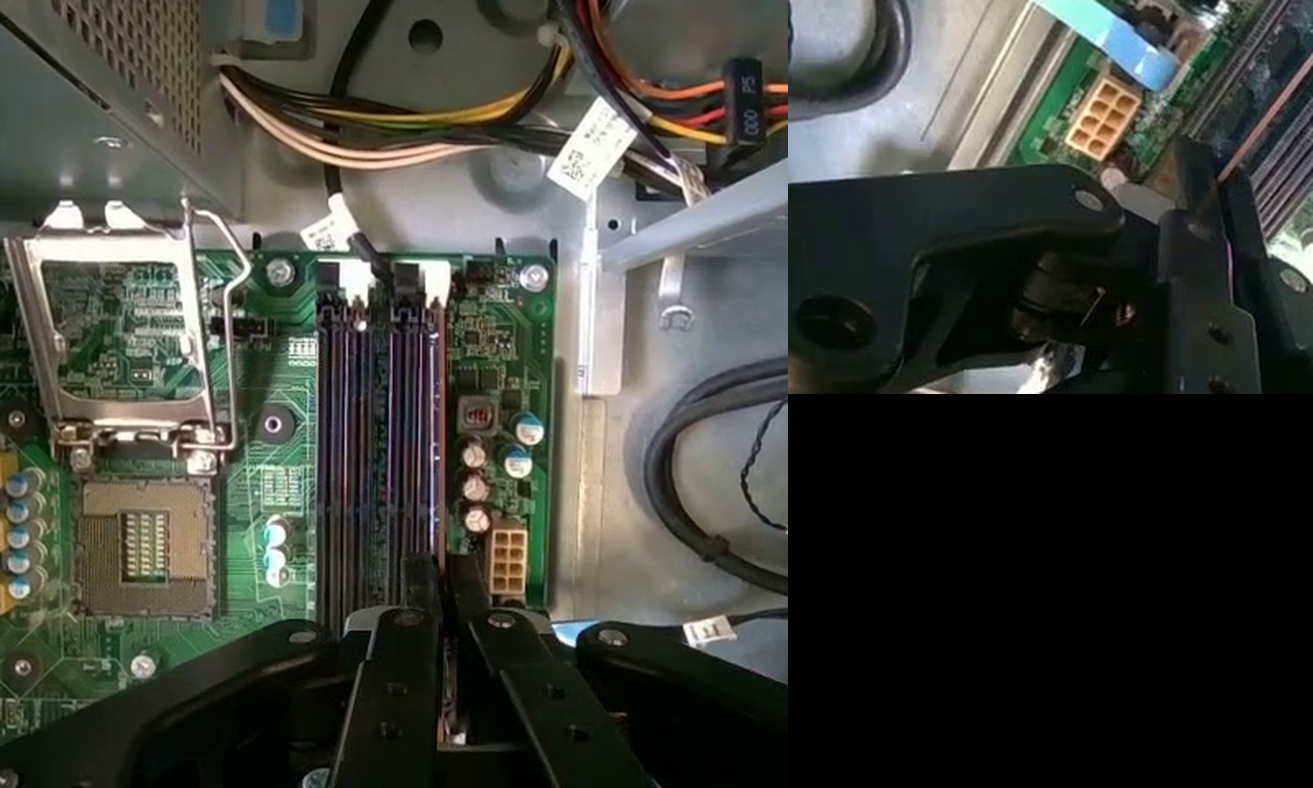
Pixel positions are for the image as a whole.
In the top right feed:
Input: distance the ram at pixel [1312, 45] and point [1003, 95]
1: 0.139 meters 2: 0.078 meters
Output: 2
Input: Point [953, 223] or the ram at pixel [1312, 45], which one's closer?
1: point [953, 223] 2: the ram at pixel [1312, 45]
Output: 1
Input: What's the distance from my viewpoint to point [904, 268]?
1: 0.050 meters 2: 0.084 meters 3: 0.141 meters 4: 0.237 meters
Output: 2
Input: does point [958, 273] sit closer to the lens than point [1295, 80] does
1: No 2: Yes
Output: 2
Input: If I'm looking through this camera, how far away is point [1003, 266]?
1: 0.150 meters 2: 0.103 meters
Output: 2
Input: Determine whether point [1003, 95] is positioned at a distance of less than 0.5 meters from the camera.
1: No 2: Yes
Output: 2
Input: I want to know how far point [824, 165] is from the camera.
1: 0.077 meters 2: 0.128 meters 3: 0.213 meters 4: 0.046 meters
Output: 3
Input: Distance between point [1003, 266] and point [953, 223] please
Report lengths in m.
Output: 0.011 meters
